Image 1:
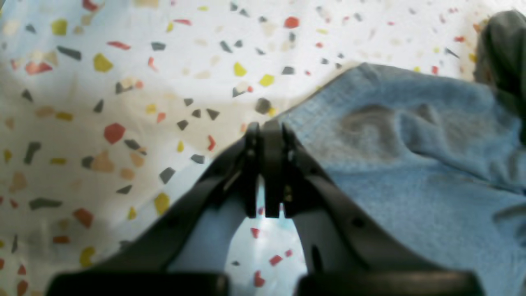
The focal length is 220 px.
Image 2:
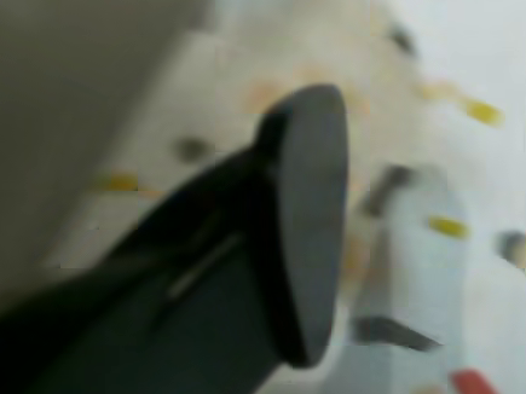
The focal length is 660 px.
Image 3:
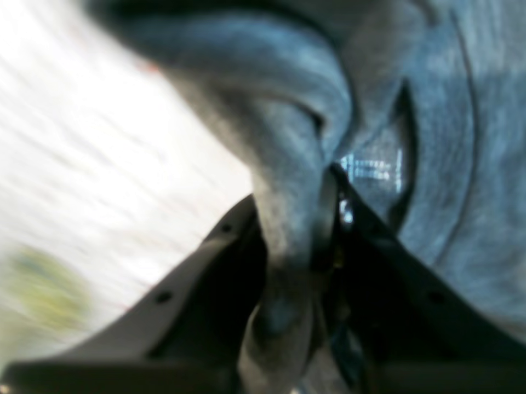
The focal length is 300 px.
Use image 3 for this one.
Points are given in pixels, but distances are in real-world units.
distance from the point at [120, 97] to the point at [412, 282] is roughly 153 millimetres
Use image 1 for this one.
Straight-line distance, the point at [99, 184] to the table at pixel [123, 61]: 91 millimetres.
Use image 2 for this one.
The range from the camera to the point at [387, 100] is 161 millimetres.
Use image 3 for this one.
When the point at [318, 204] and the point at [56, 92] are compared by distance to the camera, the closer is the point at [318, 204].
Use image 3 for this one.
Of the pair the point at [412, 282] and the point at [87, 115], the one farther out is the point at [87, 115].
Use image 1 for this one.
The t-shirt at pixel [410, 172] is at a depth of 195 millimetres.
